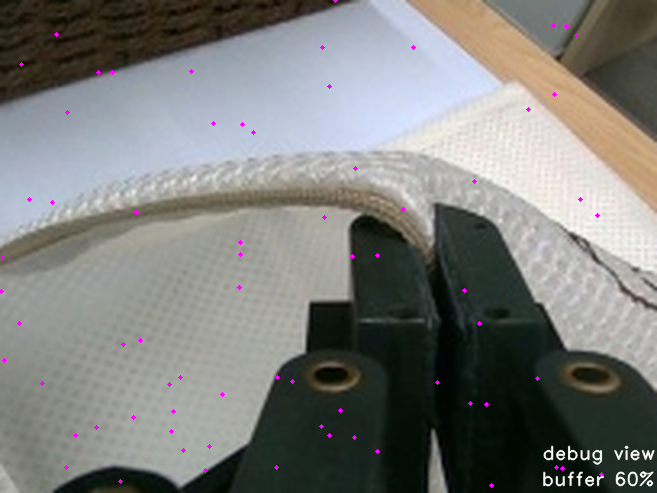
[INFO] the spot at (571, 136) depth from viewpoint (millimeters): 354
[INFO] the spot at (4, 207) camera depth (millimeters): 257
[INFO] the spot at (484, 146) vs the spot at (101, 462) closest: spot at (101, 462)
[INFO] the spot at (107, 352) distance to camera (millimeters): 220
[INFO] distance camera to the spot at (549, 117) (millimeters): 359
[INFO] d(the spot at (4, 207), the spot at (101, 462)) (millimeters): 106
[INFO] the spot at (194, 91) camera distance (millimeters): 319
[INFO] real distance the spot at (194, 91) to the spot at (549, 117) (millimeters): 181
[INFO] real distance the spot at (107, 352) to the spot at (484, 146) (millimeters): 204
